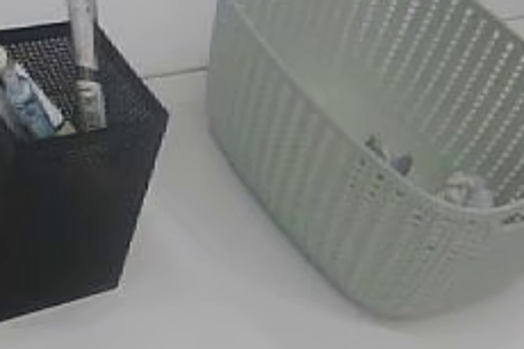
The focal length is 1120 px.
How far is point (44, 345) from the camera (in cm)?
50.1
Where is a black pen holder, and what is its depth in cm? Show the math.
Location: (28, 217)
Edges: (25, 314), (65, 24)
Apparent span = sqrt((65 - 25)^2 + (314 - 24)^2) = 293 px
Physical span ≈ 13.1 cm
Depth = focal length * physical span / apparent span = 1120 * 13.1 / 293 = 50.1 cm
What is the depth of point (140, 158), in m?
0.473
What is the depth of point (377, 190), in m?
0.508
